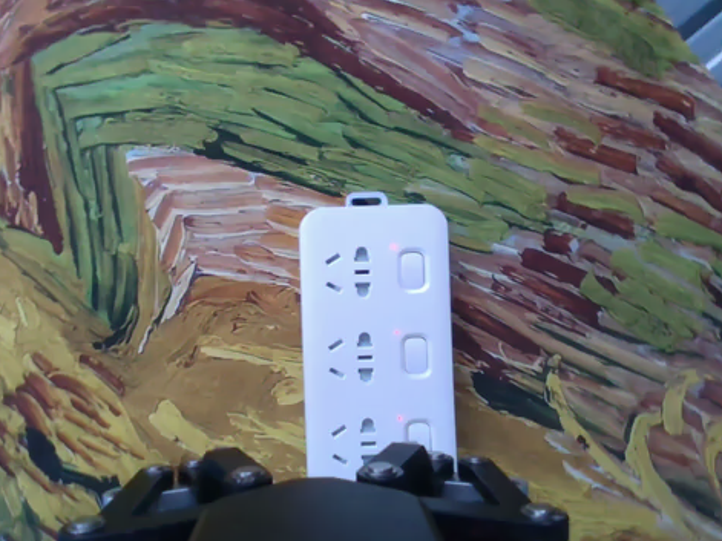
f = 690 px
estimated 3D distance, pixel (650,295) to pixel (302,19)	0.234 m
pixel (650,295) distance from lens	0.377 m
distance between pixel (313,425) and pixel (482,29)	0.222 m
pixel (105,154) ↔ pixel (127,330) distance	0.091 m
pixel (313,425) camera range	0.329 m
lens-to-pixel (127,330) distance	0.350 m
depth reading for pixel (302,19)	0.360 m
